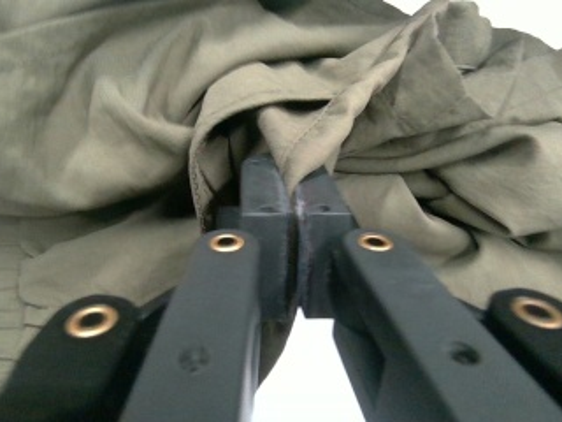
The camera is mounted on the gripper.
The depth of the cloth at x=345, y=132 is 10.9 centimetres.
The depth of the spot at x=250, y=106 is 11.3 centimetres.
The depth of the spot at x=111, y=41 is 12.6 centimetres.
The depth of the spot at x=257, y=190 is 9.7 centimetres.
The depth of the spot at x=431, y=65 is 11.6 centimetres.
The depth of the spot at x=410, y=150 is 13.4 centimetres.
